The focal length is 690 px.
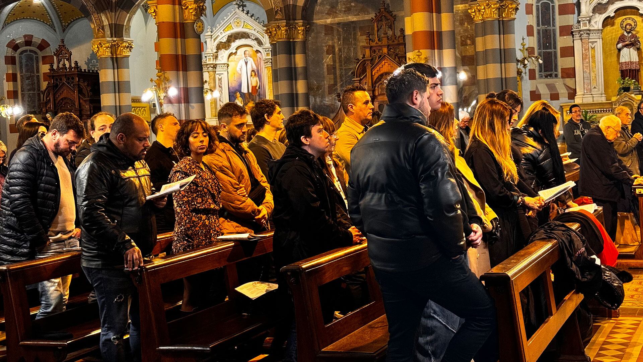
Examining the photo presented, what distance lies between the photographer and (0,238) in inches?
194

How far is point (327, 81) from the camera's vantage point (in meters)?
17.8

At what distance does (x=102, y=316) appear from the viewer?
4.02 meters

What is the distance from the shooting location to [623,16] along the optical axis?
18.4m

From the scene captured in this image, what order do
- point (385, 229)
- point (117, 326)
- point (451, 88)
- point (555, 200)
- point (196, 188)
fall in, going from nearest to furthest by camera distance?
point (385, 229)
point (117, 326)
point (196, 188)
point (555, 200)
point (451, 88)

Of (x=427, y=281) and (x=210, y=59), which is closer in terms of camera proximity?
(x=427, y=281)

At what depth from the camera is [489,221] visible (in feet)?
12.9

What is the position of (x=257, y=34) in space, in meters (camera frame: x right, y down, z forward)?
(-1.85, -4.25, 19.97)

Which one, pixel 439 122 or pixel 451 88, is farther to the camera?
pixel 451 88

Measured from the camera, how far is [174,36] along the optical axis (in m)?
13.7

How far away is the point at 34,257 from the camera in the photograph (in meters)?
4.89

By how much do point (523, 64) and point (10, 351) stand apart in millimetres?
14671

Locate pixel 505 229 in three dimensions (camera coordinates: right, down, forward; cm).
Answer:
(128, 34, 479)

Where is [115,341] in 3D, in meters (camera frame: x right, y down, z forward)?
(-1.19, 0.93, 3.97)

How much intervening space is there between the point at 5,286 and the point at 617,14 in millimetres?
18026

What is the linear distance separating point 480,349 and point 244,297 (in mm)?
1758

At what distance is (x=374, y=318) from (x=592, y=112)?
14.4 m

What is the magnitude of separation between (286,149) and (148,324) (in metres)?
1.30

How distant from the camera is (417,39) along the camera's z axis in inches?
494

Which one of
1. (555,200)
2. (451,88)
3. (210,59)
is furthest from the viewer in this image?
(210,59)

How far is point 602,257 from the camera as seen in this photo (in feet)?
16.6

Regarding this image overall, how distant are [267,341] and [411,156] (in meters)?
2.80

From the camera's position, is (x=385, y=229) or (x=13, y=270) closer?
(x=385, y=229)
